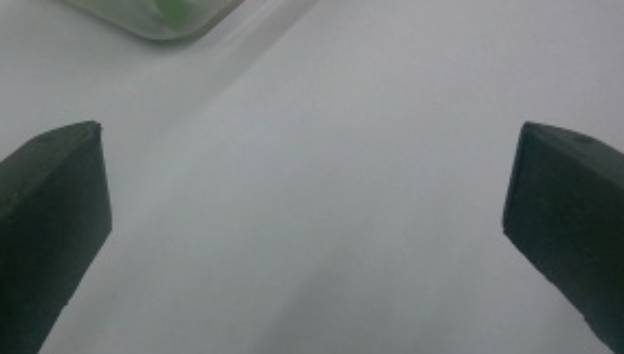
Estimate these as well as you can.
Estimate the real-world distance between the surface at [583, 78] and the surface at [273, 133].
11.8 centimetres
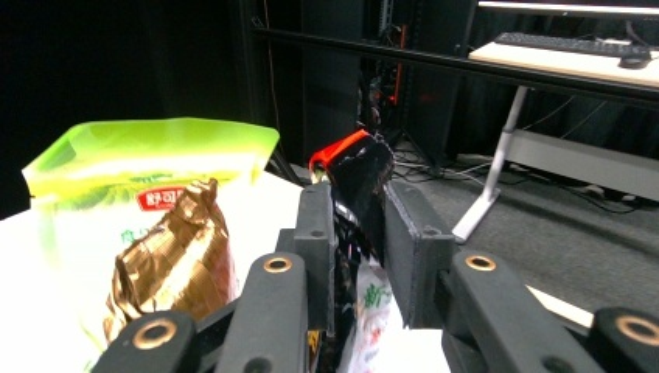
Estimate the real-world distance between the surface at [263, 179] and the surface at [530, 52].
99.9 centimetres
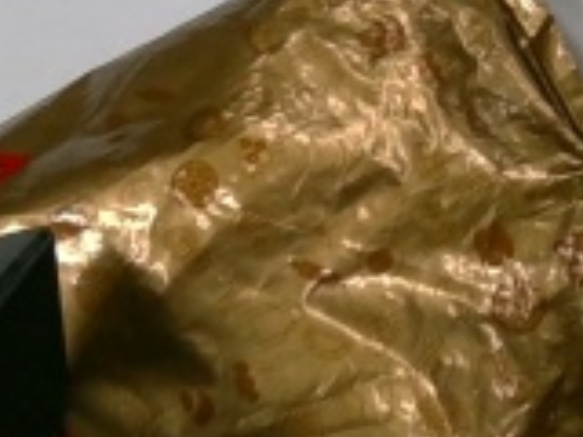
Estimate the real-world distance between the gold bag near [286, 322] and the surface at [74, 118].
4.6 centimetres
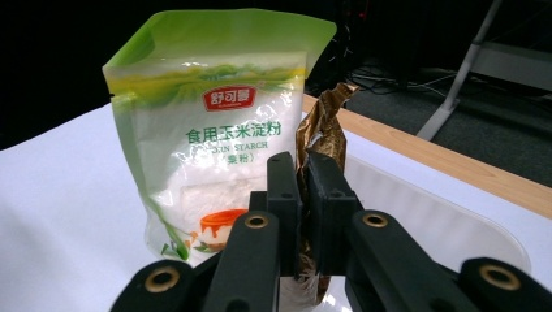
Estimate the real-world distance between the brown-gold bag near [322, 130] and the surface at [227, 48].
10.0 centimetres
